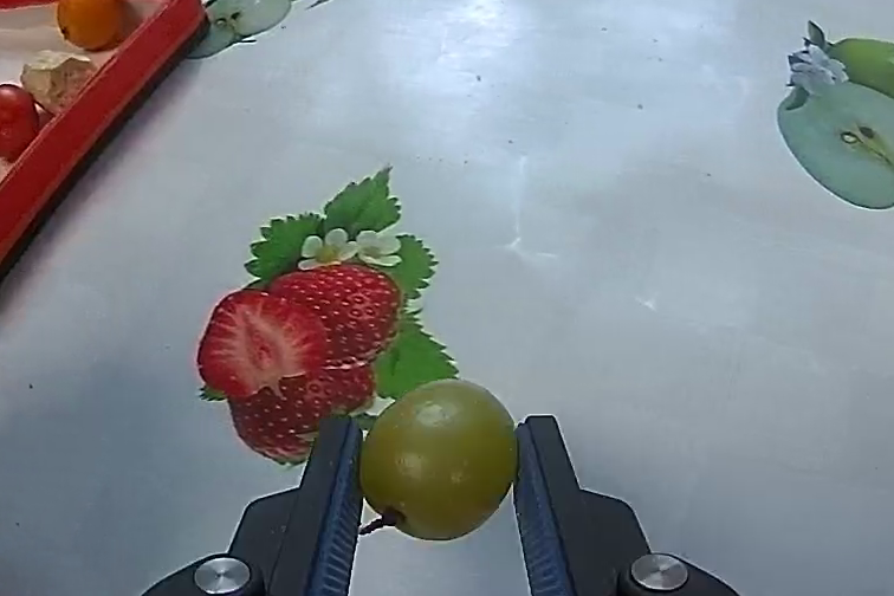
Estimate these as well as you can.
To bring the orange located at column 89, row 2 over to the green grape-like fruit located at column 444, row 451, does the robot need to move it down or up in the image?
Down.
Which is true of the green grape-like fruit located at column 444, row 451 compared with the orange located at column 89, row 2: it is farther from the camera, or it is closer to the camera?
Closer.
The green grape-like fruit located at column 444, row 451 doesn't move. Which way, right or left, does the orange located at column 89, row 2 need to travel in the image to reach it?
Right.
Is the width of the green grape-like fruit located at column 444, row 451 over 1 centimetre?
Yes.
